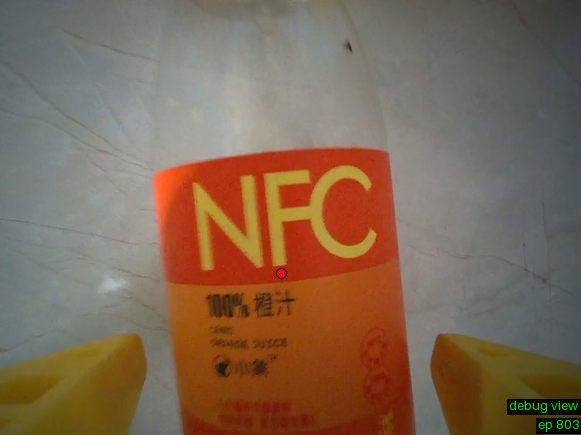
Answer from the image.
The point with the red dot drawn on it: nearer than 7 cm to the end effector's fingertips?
yes
